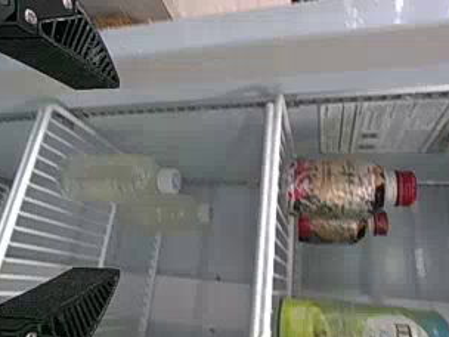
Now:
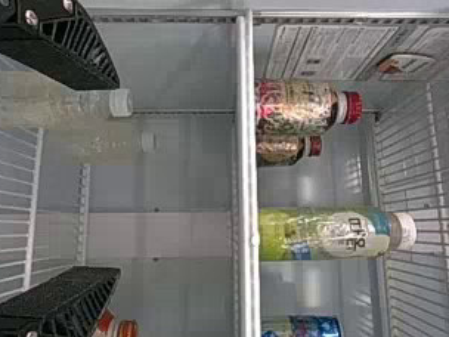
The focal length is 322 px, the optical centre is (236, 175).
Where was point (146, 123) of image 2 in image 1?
[216, 192]
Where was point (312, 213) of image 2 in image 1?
[350, 312]
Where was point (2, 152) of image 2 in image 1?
[78, 220]
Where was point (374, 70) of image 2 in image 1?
[447, 141]
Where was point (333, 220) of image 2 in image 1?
[373, 325]
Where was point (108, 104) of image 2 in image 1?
[156, 183]
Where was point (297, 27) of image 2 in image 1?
[340, 105]
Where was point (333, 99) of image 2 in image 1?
[377, 181]
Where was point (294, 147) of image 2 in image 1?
[354, 225]
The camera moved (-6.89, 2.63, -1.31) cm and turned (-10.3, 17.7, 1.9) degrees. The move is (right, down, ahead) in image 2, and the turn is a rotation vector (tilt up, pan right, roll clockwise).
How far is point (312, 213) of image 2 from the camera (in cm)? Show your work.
In image 1: (350, 312)
Lens distortion: small
With the camera's turn undone = (350, 312) rotated by (10.3, -17.7, -1.9) degrees = (246, 240)
Parallax in x = 246 - 312 = -66 px
Pixels from centre = 246 - 236 = 10 px
Depth = (focal length × move right - pixels from centre × move ahead) / parallax = (322 × (-6.89) - 10 × (-1.31)) / (-66) = (-2218.58 - (-13.1)) / (-66) = -2205.48 / (-66) = 33.4 cm
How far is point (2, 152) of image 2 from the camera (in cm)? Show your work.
In image 1: (78, 220)
Lens distortion: small
With the camera's turn undone = (78, 220) rotated by (10.3, -17.7, -1.9) degrees = (-69, 173)
Parallax in x = -69 - 2 = -71 px
Pixels from centre = -69 - 236 = -305 px
Depth = (focal length × move right - pixels from centre × move ahead) / parallax = (322 × (-6.89) - (-305) × (-1.31)) / (-71) = (-2218.58 - 399.55) / (-71) = -2618.13 / (-71) = 36.9 cm
